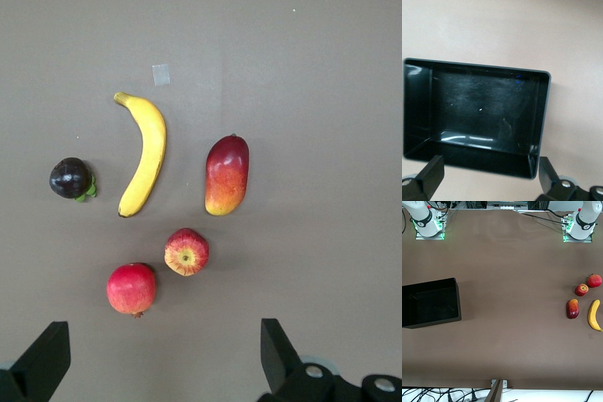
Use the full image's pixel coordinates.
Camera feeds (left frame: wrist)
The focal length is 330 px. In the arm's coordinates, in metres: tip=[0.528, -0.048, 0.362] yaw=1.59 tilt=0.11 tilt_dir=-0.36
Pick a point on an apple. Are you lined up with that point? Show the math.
Apple: pixel (185, 251)
Where the gripper would land: (190, 198)
Error right in the picture ≈ -0.008 m
Error up in the picture ≈ -0.068 m
Picture right, in the arm's axes = (cos(yaw), sin(yaw)) = (cos(1.59), sin(1.59)) = (-0.019, 1.000)
Picture up, in the arm's axes = (-sin(yaw), cos(yaw)) = (-1.000, -0.019)
Move = error right × picture right + error up × picture up = -0.008 × (-0.019, 1.000) + (-0.068) × (-1.000, -0.019) = (0.068, -0.007) m
New position = tip + move = (0.528, -0.048) + (0.068, -0.007) = (0.596, -0.055) m
Length of the move = √(0.068² + (-0.007)²) = 0.068 m
Lined up (within 0.02 m)? 0.068 ≥ 0.02, so no
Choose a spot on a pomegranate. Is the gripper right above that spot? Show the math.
Pomegranate: pixel (132, 288)
Where the gripper would land: (190, 198)
Error right in the picture ≈ -0.089 m
Error up in the picture ≈ -0.124 m
Picture right, in the arm's axes = (cos(yaw), sin(yaw)) = (cos(1.59), sin(1.59)) = (-0.019, 1.000)
Picture up, in the arm's axes = (-sin(yaw), cos(yaw)) = (-1.000, -0.019)
Move = error right × picture right + error up × picture up = -0.089 × (-0.019, 1.000) + (-0.124) × (-1.000, -0.019) = (0.126, -0.087) m
New position = tip + move = (0.528, -0.048) + (0.126, -0.087) = (0.654, -0.135) m
Length of the move = √(0.126² + (-0.087)²) = 0.153 m
Lined up (within 0.02 m)? 0.153 ≥ 0.02, so no
